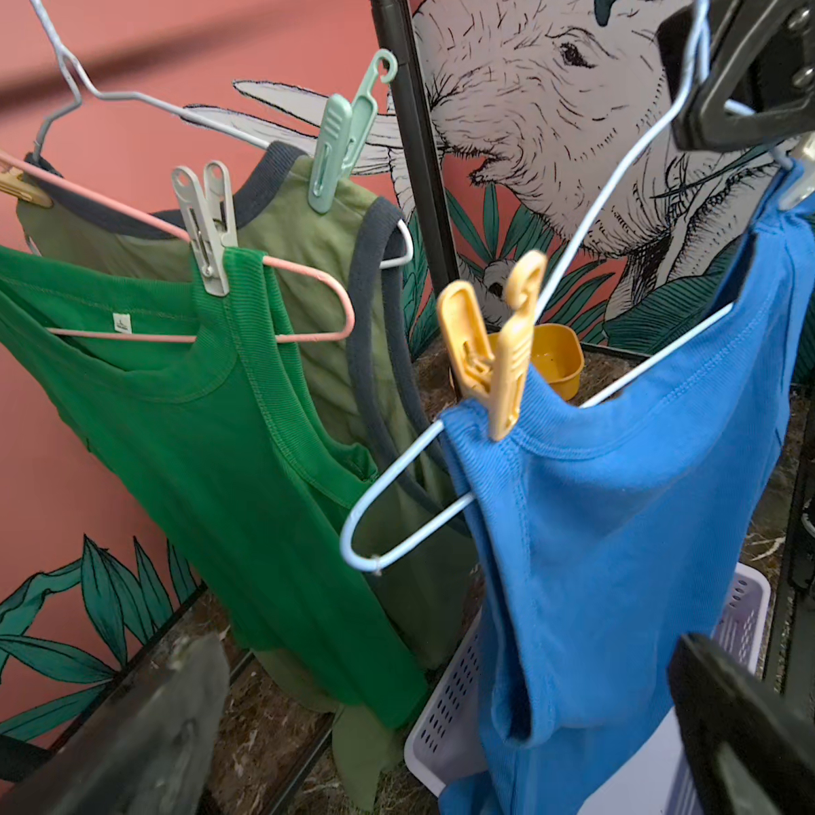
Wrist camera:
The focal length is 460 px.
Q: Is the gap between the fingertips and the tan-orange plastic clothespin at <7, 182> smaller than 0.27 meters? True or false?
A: false
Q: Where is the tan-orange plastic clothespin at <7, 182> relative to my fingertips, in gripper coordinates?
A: 0.309 meters left, 0.068 meters up, 0.292 meters forward
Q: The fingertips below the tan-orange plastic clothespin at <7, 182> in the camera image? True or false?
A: true
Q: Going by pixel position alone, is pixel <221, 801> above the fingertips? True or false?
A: false
